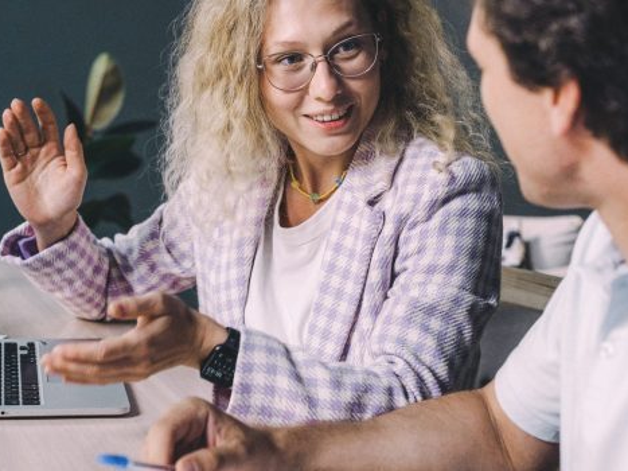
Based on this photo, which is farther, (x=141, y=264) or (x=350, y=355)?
(x=141, y=264)

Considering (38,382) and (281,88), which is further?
(281,88)

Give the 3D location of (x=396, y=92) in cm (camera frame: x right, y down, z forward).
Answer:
(12, -21, 161)

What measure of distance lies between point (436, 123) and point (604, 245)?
574 mm

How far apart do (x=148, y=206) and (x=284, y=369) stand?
3106 mm

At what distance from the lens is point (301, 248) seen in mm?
1635

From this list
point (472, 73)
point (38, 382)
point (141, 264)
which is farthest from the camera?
point (472, 73)

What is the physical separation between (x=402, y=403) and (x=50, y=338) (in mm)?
595

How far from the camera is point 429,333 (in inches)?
52.4

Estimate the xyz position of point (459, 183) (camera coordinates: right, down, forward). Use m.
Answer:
(0.19, -0.07, 1.44)

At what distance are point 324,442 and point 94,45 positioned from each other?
3.28m

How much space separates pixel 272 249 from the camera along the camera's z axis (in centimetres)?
167

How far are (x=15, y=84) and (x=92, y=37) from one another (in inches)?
13.7

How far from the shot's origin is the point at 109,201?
3.48 metres

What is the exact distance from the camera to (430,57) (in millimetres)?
1641

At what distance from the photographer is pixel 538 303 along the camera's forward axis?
215 centimetres

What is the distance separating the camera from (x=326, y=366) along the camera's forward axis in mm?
1257

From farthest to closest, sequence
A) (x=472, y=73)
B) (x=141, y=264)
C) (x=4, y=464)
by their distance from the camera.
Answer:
1. (x=472, y=73)
2. (x=141, y=264)
3. (x=4, y=464)

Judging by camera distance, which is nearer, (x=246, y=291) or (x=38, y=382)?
(x=38, y=382)

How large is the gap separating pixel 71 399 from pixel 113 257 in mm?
602

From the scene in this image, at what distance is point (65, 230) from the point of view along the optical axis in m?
1.72

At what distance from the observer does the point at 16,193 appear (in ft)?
5.51

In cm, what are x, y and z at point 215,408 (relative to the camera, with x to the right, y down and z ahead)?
(-10, 17, 105)
